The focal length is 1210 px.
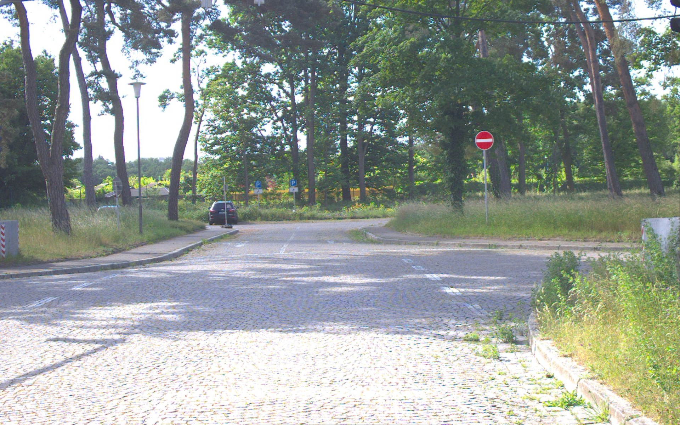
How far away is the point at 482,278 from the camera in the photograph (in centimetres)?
2095

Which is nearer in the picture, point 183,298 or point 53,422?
point 53,422

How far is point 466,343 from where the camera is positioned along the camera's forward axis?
12.3 metres

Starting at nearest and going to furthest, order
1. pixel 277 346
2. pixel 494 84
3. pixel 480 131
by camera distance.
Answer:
pixel 277 346 → pixel 494 84 → pixel 480 131

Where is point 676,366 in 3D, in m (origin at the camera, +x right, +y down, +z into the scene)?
(2.30, 1.06, 8.23)

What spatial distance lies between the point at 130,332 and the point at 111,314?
2467 millimetres

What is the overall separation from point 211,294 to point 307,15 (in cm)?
3757

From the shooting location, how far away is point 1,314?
54.8ft

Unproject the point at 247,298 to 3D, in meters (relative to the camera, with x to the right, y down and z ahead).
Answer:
(-1.33, 1.32, 17.94)

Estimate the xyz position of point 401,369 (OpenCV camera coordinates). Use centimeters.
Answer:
(56, 140, 1061)

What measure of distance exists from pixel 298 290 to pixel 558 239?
685 inches

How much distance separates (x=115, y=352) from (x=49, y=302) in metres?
6.48

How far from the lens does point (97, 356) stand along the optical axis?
11936mm

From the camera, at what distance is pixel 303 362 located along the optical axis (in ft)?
35.9

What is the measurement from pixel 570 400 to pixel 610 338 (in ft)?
4.05

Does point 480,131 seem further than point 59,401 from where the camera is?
Yes

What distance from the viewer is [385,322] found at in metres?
14.1

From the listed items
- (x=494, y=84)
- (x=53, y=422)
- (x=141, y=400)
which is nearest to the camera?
(x=53, y=422)

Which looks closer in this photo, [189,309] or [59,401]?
[59,401]

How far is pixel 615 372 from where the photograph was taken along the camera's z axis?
918cm

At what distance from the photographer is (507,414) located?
8583 millimetres

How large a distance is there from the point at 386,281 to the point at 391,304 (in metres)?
3.94

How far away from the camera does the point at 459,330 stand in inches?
524
